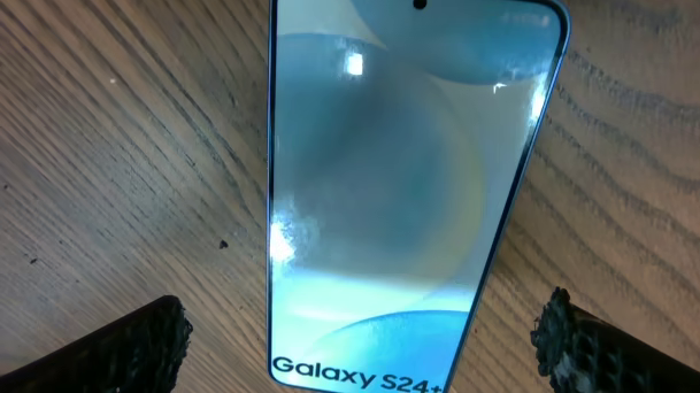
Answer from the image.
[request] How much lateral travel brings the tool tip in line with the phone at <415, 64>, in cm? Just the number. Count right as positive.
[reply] 1.3
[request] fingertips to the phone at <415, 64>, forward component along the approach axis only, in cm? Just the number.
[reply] 2.9
